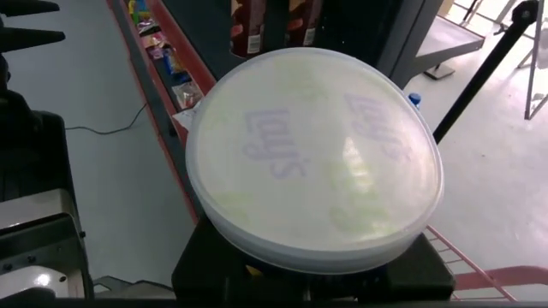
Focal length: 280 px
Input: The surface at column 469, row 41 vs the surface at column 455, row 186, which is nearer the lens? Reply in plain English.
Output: The surface at column 469, row 41, by the look of it.
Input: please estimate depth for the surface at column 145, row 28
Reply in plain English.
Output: It's about 1.3 metres away.
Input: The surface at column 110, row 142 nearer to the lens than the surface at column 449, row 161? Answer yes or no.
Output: Yes.
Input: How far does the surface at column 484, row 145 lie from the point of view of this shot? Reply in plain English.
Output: The depth is 1.9 metres.
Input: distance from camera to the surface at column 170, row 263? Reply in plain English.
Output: Looks like 1.1 metres.
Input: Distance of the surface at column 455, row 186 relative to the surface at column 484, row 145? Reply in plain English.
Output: About 0.5 metres apart.
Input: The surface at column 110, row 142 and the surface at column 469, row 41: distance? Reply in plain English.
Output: My estimate is 1.6 metres.
